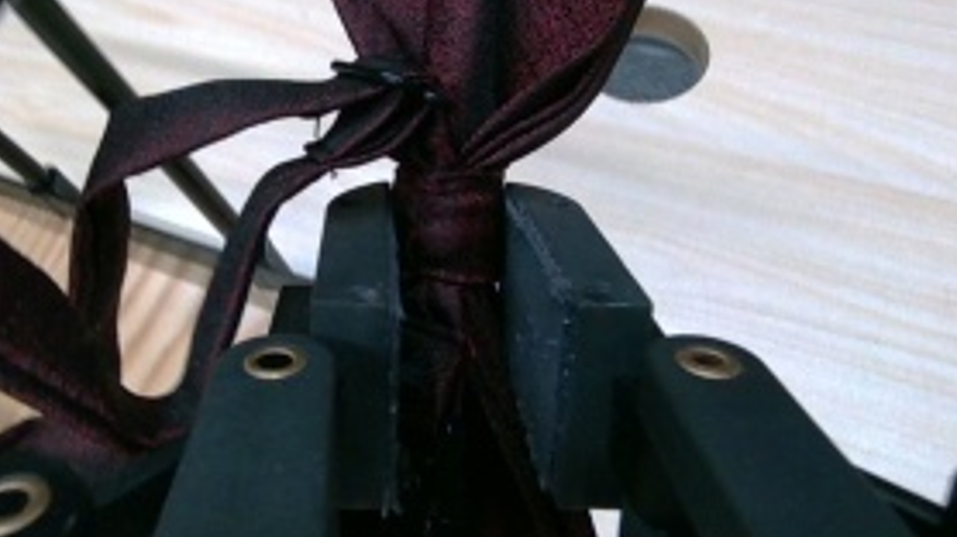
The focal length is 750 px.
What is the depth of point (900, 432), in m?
0.207
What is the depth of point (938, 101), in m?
0.257
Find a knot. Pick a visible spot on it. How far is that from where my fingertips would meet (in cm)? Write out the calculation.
Where the fingertips would meet: pixel (439, 256), depth ≈ 11.2 cm
Knot: pixel (449, 201), depth ≈ 9.5 cm
Forward = object depth − fingertip depth = 9.5 − 11.2 = -1.7 cm
Right of the fingertips ≈ 0.0 cm
Down from the fingertips ≈ -0.8 cm
Distance = √(forward² + right² + down²) = √((-1.7)² + 0.0² + (-0.8)²) = 1.9 cm
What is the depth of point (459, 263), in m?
0.095
